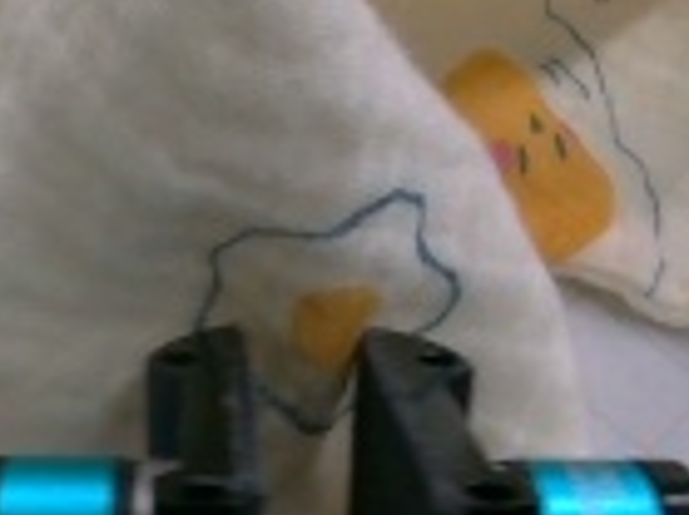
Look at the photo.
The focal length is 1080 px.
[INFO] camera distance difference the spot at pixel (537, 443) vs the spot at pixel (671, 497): 3.5 centimetres
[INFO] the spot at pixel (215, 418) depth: 8.4 centimetres
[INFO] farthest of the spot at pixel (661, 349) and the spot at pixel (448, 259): The spot at pixel (661, 349)
